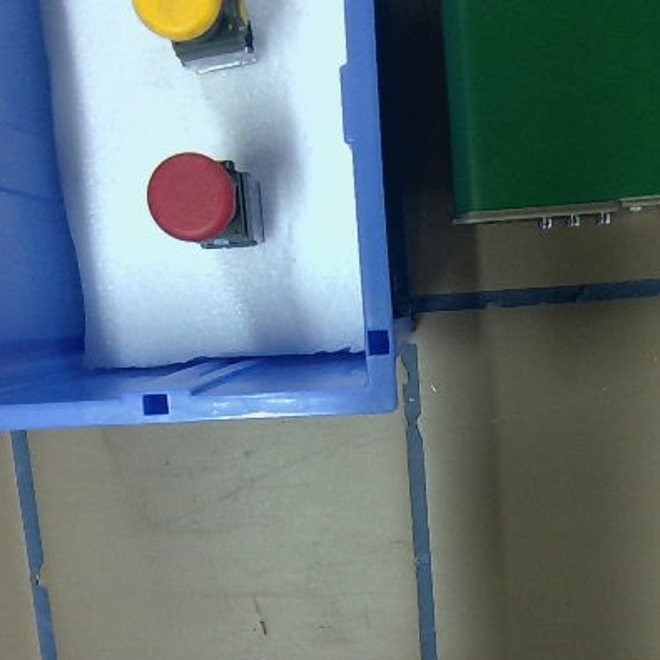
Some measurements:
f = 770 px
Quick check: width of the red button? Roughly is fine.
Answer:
39 millimetres
